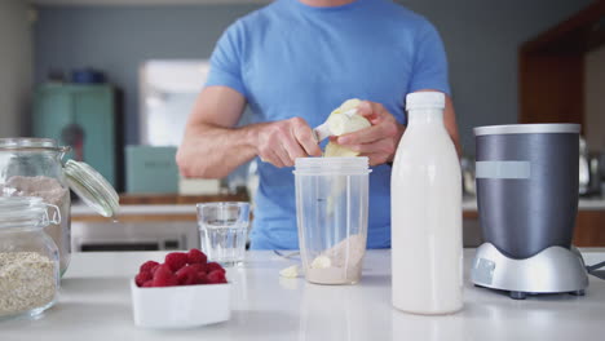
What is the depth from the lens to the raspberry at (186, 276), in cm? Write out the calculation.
Edges: (175, 273), (198, 273)
Actual size across the line of sight ≈ 2.6 cm
Size in the image = 198 - 175 = 23 px
Focal length ≈ 530 px
Distance from the camera = focal length × actual size / size in the image = 530 × 2.6 / 23 = 59.9 cm
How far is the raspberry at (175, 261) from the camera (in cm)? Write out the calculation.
Edges: (164, 261), (187, 261)
Actual size across the line of sight ≈ 2.9 cm
Size in the image = 187 - 164 = 23 px
Distance from the camera = focal length × actual size / size in the image = 530 × 2.9 / 23 = 66.8 cm
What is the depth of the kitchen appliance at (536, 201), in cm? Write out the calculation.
Edges: (523, 123), (523, 298)
Actual size across the line of sight ≈ 24.3 cm
Size in the image = 298 - 123 = 175 px
Distance from the camera = focal length × actual size / size in the image = 530 × 24.3 / 175 = 73.6 cm
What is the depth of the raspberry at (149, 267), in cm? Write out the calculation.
Edges: (140, 265), (159, 264)
Actual size across the line of sight ≈ 2.4 cm
Size in the image = √((159 - 140)² + (265 - 264)²) = 19 px
Distance from the camera = focal length × actual size / size in the image = 530 × 2.4 / 19 = 66.9 cm
